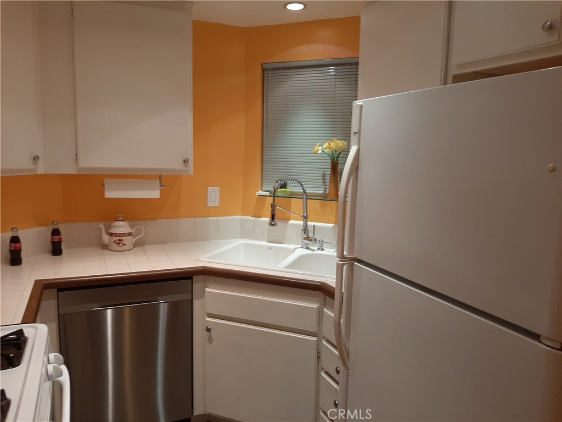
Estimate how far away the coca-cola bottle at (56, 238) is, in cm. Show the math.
Edge pixels: (55, 221), (57, 256)
True size ≈ 19.7 cm
Size in pixels = sqrt((57 - 55)^2 + (256 - 221)^2) = 35 px
Focal length ≈ 420 px
Depth = focal length * true size / size in pixels = 420 * 19.7 / 35 = 236.4 cm
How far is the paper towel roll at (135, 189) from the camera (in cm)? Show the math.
Edge pixels: (103, 188), (160, 188)
True size ≈ 31.3 cm
Size in pixels = 160 - 103 = 57 px
Depth = focal length * true size / size in pixels = 420 * 31.3 / 57 = 230.6 cm
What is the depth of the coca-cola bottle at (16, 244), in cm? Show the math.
Edge pixels: (14, 227), (16, 266)
True size ≈ 19.7 cm
Size in pixels = sqrt((16 - 14)^2 + (266 - 227)^2) = 39 px
Depth = focal length * true size / size in pixels = 420 * 19.7 / 39 = 212.2 cm
